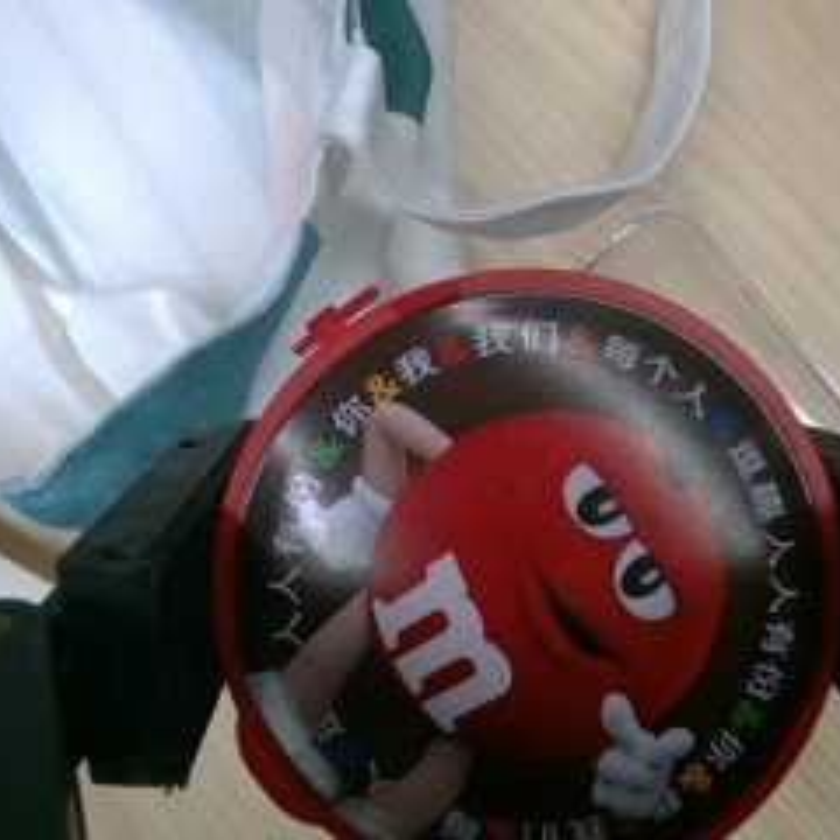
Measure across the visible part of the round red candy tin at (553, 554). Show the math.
Physical size ≈ 6.1 cm
Opposite edges: (218, 554), (838, 554)
Apparent size = 838 - 218 = 620 px
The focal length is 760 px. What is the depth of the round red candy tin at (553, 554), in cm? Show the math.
Distance from the camera = focal length * physical size / apparent size = 760 * 6.1 / 620 = 7.5 cm
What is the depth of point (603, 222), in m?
0.27
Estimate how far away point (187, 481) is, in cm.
7.9
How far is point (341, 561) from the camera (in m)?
0.07
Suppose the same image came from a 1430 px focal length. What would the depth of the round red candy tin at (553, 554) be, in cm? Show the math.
Distance from the camera = focal length * physical size / apparent size = 1430 * 6.1 / 620 = 14.1 cm
